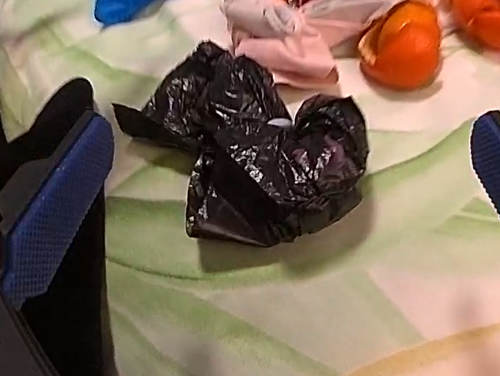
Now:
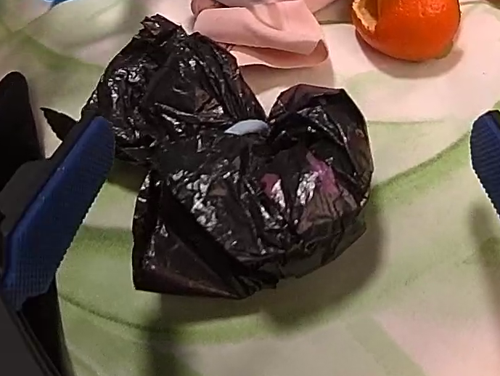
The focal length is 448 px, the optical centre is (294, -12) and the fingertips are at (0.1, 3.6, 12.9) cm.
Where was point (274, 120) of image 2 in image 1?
[300, 117]
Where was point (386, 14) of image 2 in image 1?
[384, 52]
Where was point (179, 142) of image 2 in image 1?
[230, 129]
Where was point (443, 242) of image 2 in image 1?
[419, 216]
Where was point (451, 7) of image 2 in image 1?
[434, 48]
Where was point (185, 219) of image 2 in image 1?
[233, 183]
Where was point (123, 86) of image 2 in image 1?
[178, 93]
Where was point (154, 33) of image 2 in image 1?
[207, 53]
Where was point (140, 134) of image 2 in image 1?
[190, 129]
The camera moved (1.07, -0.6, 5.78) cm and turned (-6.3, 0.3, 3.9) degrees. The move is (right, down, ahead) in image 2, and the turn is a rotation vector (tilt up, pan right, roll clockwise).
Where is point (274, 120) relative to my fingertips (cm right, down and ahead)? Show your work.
Same point in image 1: (300, 117)
Lens distortion: small
Without the rotation = (300, 117) rotated by (6.3, -0.3, -3.9) degrees = (304, 65)
Parallax in y = 65 - 120 = -55 px
Pixels from centre = 65 - (-12) = 77 px
Depth = (focal length * move down - pixels from centre * move ahead) / parallax = (448 * (-0.6) - 77 * 5.78) / (-55) = (-268.8 - 445.06) / (-55) = -713.86 / (-55) = 13.0 cm
Right of the camera: about -0.6 cm
Down from the camera: about 4.0 cm
Offset = (right, down, depth) - fingertips = (-0.6, 4.0, 13.0) - (0.1, 3.6, 12.9) = (-0.7, 0.4, 0.1) cm
If I closed now, would that point be between the fingertips? yes
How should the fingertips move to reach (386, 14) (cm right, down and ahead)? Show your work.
Same point in image 1: (384, 52)
Lens distortion: small
Without the rotation = (384, 52) rotated by (6.3, -0.3, -3.9) degrees = (383, -4)
Parallax in y = -4 - 14 = -18 px
Pixels from centre = -4 - (-12) = 8 px
Depth = (focal length * move down - pixels from centre * move ahead) / parallax = (448 * (-0.6) - 8 * 5.78) / (-18) = (-268.8 - 46.24) / (-18) = -315.04 / (-18) = 17.5 cm
Right of the camera = (x - centre x) * depth / focal length = (386 - 294) * 17.5 / 448 = 3.6 cm
Down from the camera = (y - centre y) * depth / focal length = (14 - (-12)) * 17.5 / 448 = 1.0 cm
Offset = (right, down, depth) - fingertips = (3.6, 1.0, 17.5) - (0.1, 3.6, 12.9) = (3.5, -2.6, 4.6) cm
If I closed now, would that point be between the fingertips? no
